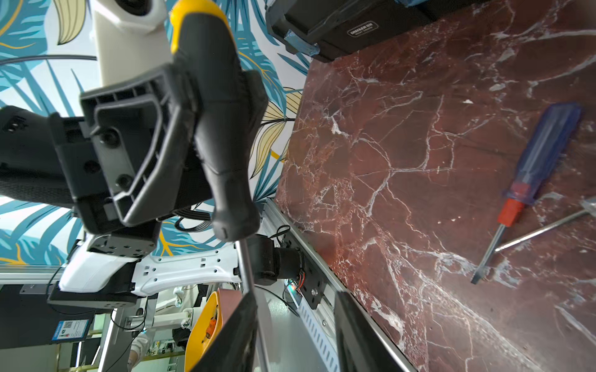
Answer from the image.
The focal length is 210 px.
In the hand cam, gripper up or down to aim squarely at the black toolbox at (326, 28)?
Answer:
Up.
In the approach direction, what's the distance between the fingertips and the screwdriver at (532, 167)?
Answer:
4.2 inches.
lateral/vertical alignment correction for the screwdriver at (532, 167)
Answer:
8.1 inches to the right / 0.7 inches up.
